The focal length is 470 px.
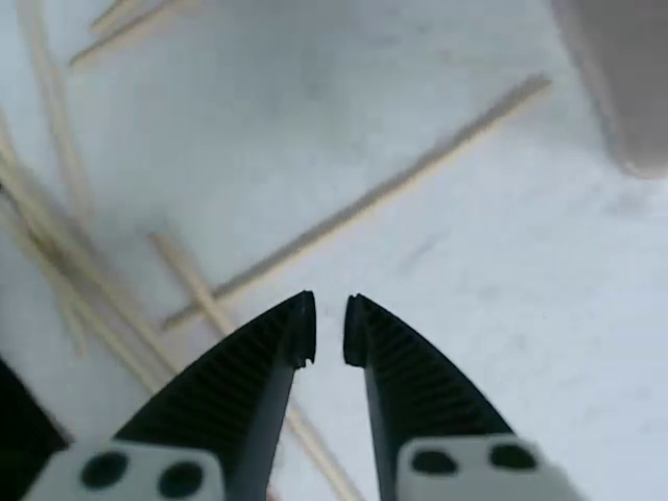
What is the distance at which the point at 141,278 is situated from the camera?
0.628ft

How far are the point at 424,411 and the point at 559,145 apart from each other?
6.28 inches

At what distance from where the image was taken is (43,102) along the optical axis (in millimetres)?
182

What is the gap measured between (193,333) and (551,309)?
15.7 cm

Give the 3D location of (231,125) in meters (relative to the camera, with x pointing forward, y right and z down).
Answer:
(0.190, -0.046, -0.051)

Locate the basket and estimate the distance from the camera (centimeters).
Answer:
(626, 82), 17.9 centimeters

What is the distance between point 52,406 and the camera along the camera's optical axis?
0.192 m

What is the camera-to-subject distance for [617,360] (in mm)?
219

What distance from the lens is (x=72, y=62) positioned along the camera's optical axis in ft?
0.597

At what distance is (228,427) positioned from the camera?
86mm

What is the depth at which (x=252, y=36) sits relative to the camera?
189mm

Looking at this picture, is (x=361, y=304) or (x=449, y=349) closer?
(x=361, y=304)

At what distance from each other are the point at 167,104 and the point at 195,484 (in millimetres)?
156

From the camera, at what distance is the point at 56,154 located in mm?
184

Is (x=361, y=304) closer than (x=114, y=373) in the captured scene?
Yes

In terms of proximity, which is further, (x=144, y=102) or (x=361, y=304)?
(x=144, y=102)

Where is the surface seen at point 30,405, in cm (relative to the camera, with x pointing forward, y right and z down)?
(19.1, -12.8, 6.3)

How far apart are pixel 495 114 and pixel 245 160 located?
0.108 meters
